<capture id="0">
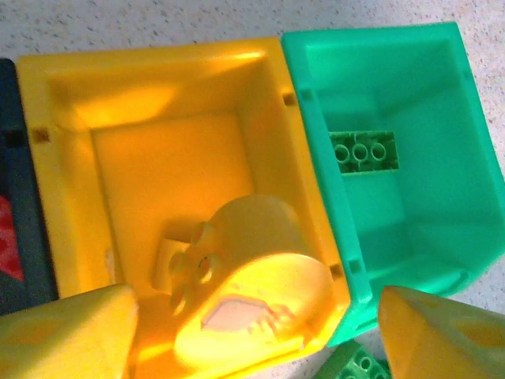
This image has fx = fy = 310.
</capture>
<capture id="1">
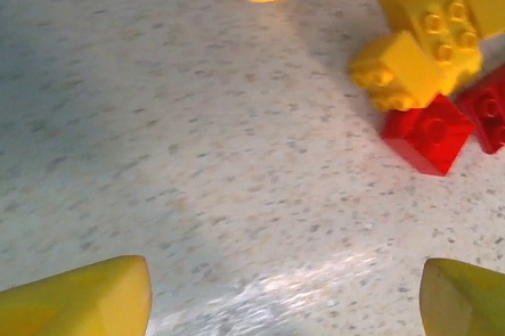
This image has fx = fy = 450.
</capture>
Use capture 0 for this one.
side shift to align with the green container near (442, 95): right: 12.1cm
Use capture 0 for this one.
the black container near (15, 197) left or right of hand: left
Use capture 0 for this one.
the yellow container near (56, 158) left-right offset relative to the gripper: left: 8.2cm
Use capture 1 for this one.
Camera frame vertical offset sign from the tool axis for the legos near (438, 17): up
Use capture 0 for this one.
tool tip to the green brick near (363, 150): 17.0cm
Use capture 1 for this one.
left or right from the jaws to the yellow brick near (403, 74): right
